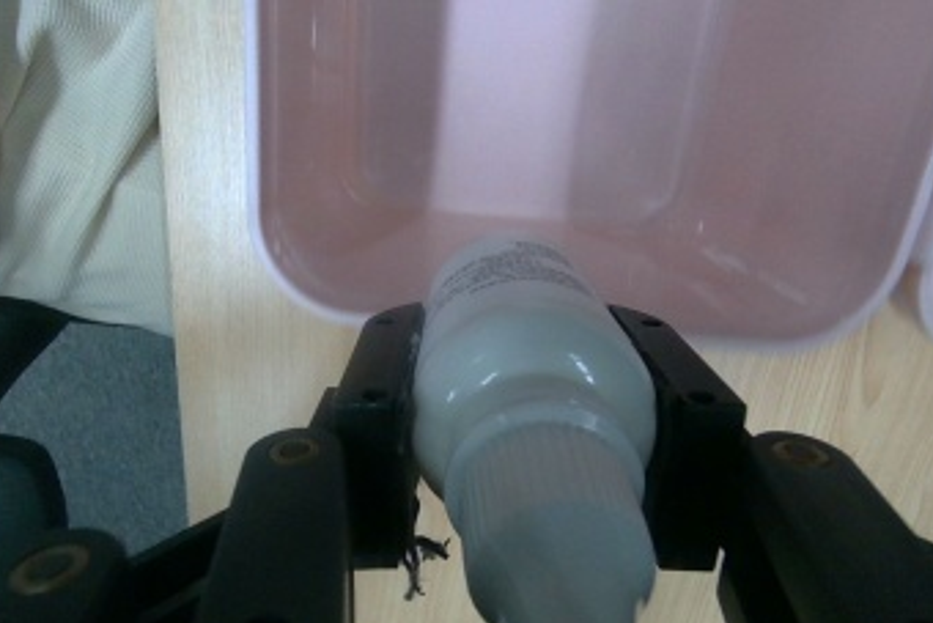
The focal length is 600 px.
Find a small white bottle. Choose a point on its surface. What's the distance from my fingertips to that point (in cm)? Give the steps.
Where the fingertips would meet: at (499, 363), depth ≈ 11.2 cm
Small white bottle: at (536, 391), depth ≈ 7.2 cm
Forward = object depth - fingertip depth = 7.2 - 11.2 = -4.0 cm
Right of the fingertips ≈ 0.1 cm
Down from the fingertips ≈ 0.1 cm
Straight-line distance = sqrt(forward^2 + right^2 + down^2) = sqrt((-4.0)^2 + 0.1^2 + 0.1^2) = 4.0 cm
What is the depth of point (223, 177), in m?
0.256
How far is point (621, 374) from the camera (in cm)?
7.7
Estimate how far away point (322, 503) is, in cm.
6.3
